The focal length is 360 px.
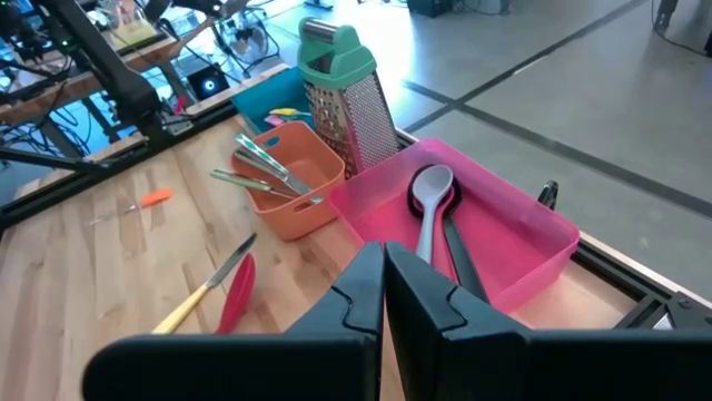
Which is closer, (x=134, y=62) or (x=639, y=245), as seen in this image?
(x=639, y=245)

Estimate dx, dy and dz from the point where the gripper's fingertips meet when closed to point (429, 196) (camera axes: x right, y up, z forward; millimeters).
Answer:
(88, 21, 364)

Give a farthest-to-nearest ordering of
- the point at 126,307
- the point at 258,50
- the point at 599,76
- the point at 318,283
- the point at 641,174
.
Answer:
the point at 258,50
the point at 599,76
the point at 641,174
the point at 126,307
the point at 318,283

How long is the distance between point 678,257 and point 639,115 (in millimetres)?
912

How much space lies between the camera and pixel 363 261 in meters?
0.090

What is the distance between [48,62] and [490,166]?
7.046 feet

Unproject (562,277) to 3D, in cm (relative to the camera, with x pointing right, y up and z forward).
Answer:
(23.0, -8.8, 39.9)

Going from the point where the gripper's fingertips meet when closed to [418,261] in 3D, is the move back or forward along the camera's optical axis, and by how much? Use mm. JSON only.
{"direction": "back", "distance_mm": 19}

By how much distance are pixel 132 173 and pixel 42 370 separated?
450mm

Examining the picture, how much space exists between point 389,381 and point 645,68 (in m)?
2.567

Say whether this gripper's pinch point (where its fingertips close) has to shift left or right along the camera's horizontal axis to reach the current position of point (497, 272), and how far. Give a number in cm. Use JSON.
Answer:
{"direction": "right", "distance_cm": 15.7}

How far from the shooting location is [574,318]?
1.205ft

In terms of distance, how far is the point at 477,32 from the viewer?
2970 mm

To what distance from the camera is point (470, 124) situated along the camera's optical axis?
6.823 ft

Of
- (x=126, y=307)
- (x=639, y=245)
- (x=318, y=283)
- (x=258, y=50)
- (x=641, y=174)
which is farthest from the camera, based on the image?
(x=258, y=50)

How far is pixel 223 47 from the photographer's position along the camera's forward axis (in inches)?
134.11

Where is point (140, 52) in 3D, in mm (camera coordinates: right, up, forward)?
(-938, 638, 1575)

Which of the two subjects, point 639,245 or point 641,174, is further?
point 641,174

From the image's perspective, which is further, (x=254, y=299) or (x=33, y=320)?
(x=33, y=320)

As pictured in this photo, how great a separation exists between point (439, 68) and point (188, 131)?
2.232 metres

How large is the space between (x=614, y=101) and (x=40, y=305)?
2.445 metres

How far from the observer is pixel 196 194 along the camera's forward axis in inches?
27.29

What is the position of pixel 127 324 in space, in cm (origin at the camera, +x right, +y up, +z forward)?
(-31.5, -17.4, 49.7)

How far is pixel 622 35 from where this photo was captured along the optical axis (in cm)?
241.0

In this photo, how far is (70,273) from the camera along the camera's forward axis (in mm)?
606

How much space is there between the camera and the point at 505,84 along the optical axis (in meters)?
2.316

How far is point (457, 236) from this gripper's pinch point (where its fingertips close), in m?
0.318
